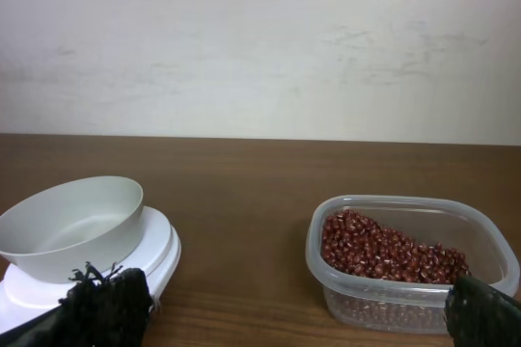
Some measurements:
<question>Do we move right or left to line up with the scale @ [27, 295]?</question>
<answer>Left!</answer>
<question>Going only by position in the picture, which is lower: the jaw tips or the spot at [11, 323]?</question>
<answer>The spot at [11, 323] is lower in the picture.</answer>
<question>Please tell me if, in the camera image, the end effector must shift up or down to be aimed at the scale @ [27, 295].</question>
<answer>It has to go down to point at the scale @ [27, 295].</answer>
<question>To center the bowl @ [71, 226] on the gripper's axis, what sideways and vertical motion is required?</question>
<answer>To center the bowl @ [71, 226] on the tool axis, the gripper moves 0.246 m to the left and 0.118 m down.</answer>
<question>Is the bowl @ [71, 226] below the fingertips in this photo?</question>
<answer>No.</answer>
